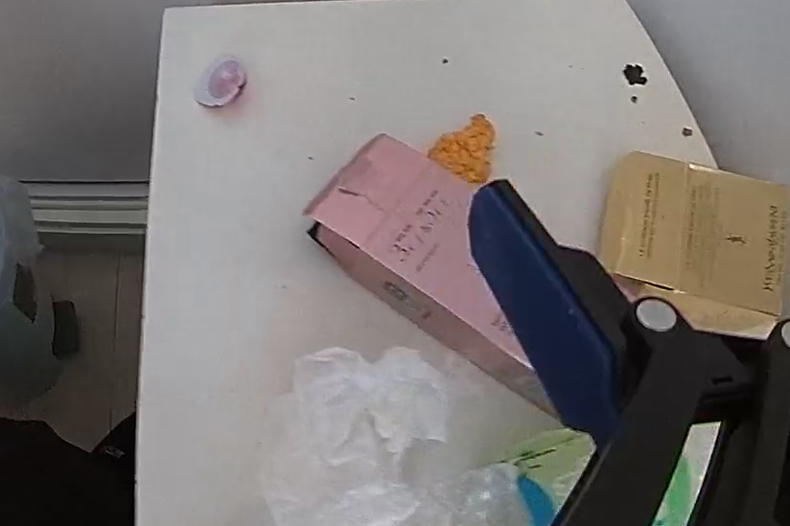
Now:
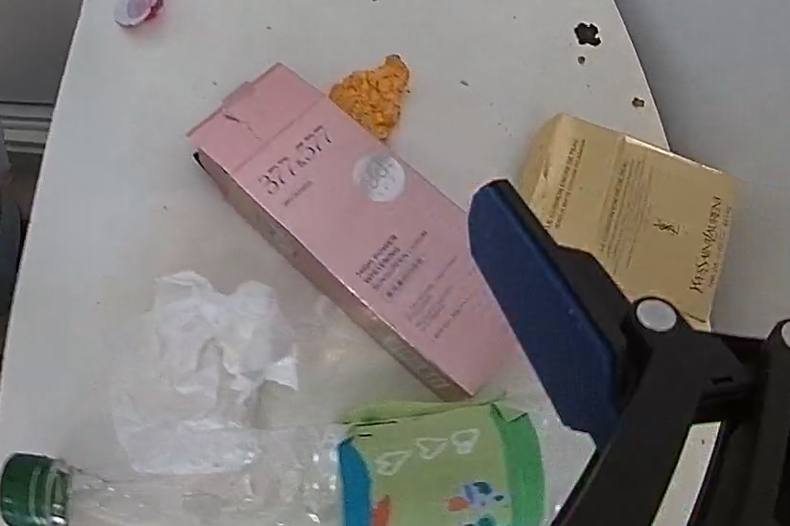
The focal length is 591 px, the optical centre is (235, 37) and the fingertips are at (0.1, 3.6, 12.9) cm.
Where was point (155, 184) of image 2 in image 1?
[269, 264]
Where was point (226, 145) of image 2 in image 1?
[349, 219]
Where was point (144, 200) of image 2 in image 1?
[260, 282]
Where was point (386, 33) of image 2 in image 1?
[463, 93]
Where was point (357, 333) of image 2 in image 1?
[487, 381]
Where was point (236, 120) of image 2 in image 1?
[353, 193]
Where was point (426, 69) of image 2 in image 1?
[505, 124]
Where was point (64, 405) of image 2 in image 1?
[214, 497]
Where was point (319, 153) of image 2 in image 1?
[440, 217]
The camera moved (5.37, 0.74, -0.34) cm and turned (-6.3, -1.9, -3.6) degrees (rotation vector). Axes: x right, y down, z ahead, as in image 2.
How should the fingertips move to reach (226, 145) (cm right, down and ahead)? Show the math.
Same point in image 1: (349, 219)
Lens distortion: small
Without the rotation = (349, 219) rotated by (6.3, 1.9, 3.6) degrees = (357, 158)
Parallax in x = 357 − 226 = 131 px
Pixels from centre = 357 − 235 = 122 px
Depth = (focal length × move right − pixels from centre × move ahead) / parallax = (591 × 5.37 − 122 × (-0.34)) / 131 = (3173.67 − (-41.48)) / 131 = 3215.15 / 131 = 24.5 cm
Right of the camera = (x − centre x) × depth / focal length = (226 − 235) × 24.5 / 591 = -0.4 cm
Down from the camera = (y − centre y) × depth / focal length = (145 − 37) × 24.5 / 591 = 4.5 cm
From the fingertips = (right, down, depth) − fingertips = (-0.4, 4.5, 24.5) − (0.1, 3.6, 12.9) = (-0.5, 0.9, 11.6) cm
Between the fingers? no
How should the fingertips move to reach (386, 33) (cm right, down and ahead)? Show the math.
Same point in image 1: (463, 93)
Lens distortion: too large to triangulate
Estimated depth ≈ 33.8 cm
Right of the camera ≈ 8.9 cm
Down from the camera ≈ -0.3 cm
From the fingertips = (right, down, depth) − fingertips = (8.9, -0.3, 33.8) − (0.1, 3.6, 12.9) = (8.8, -3.9, 20.9) cm
Between the fingers? no
